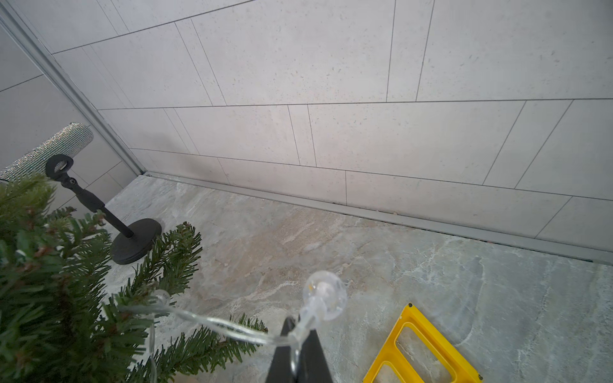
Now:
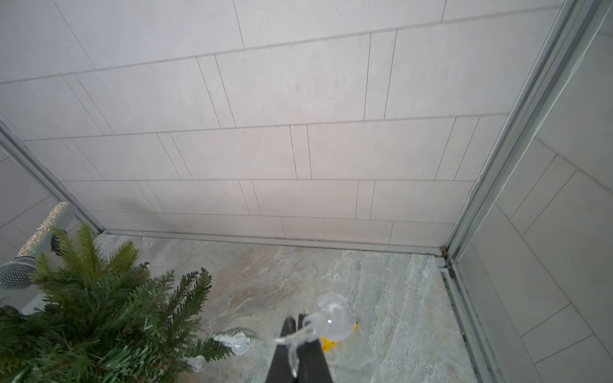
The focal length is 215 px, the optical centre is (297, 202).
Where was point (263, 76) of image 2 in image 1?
out of view
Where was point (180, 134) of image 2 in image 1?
[205, 20]
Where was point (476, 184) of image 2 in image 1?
out of view
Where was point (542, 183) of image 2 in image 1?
out of view
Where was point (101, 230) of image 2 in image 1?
[142, 171]
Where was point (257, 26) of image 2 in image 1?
out of view
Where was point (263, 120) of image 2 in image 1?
out of view
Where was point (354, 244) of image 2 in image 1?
[464, 228]
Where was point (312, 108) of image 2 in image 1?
out of view
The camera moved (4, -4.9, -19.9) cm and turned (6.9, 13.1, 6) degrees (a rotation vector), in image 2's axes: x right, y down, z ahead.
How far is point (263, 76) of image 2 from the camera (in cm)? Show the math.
In image 1: out of view, so can't triangulate
Depth ~ 39.9 cm
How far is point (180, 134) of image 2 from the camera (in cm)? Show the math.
In image 1: (205, 20)
Lens distortion: small, but non-square pixels can throw off triangulation
Depth ~ 50.8 cm
